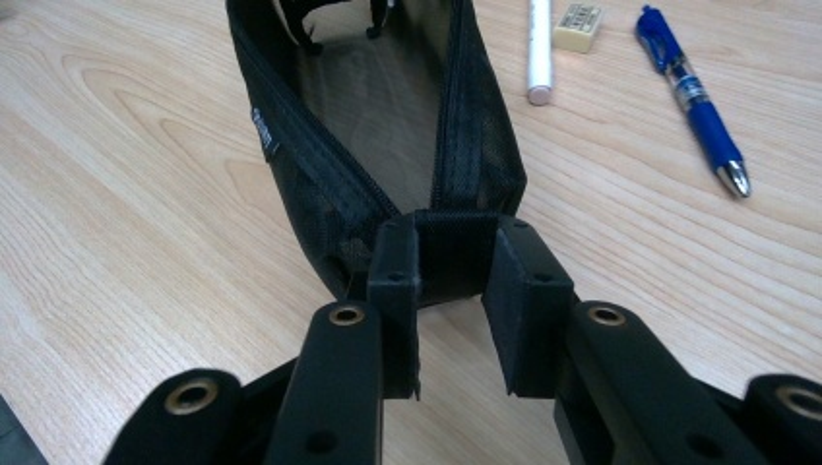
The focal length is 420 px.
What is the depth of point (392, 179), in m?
0.198
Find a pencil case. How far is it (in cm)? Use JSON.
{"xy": [380, 121], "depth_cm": 22.1}
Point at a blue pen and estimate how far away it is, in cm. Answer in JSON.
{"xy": [654, 33], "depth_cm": 24.2}
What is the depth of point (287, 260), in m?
0.181
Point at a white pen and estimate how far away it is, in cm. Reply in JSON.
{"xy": [539, 70], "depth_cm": 22.4}
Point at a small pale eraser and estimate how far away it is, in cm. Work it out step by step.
Location: (574, 31)
Endpoints: (561, 21), (594, 32)
Size in the image = sqrt((594 - 561)^2 + (32 - 21)^2) = 35 px
Real size: about 2.0 cm
Distance from the camera = focal length * real size / size in the image = 420 * 2.0 / 35 = 24.0 cm
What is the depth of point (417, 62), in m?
0.242
